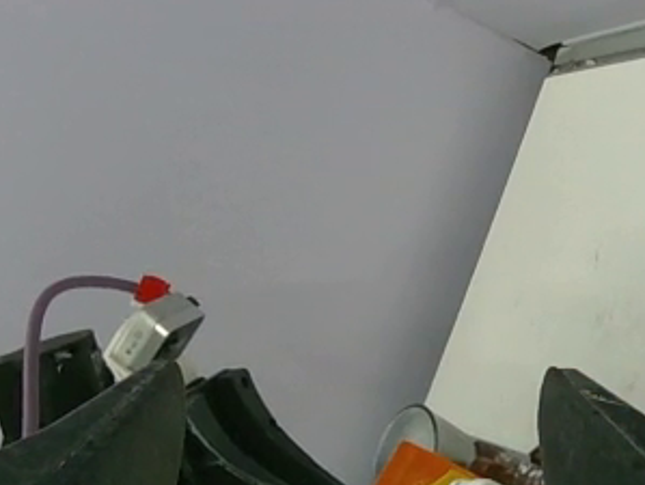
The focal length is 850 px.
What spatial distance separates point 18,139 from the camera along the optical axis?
0.80m

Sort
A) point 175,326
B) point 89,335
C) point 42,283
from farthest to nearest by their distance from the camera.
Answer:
1. point 42,283
2. point 89,335
3. point 175,326

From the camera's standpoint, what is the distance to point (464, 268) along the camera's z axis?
3.133 feet

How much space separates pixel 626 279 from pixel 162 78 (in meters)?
0.47

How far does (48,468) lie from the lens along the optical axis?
0.10 meters

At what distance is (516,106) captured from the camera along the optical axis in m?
0.96

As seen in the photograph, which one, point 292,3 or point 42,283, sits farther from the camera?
point 292,3

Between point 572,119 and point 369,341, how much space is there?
31.5 cm

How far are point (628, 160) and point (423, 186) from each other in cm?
26.5

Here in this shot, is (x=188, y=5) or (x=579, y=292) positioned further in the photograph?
(x=188, y=5)

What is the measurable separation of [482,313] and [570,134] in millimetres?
195

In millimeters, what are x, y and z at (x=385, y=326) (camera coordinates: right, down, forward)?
(70, 93, 928)

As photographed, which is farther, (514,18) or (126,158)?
(514,18)

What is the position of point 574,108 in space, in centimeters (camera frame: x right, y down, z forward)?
(24.9, -13.1, 82.7)

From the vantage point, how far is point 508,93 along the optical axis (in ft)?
3.14

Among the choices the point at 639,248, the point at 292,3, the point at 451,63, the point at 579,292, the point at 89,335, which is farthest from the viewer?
the point at 451,63

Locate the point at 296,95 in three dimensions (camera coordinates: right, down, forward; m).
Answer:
(-0.025, -0.149, 0.881)

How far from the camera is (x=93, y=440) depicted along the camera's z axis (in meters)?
0.10

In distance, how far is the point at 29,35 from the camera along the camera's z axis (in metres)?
0.80

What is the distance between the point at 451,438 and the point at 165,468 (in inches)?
18.05

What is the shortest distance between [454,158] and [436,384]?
0.25m

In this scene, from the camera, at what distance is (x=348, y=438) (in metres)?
0.92

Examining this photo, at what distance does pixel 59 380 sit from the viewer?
1.727 ft
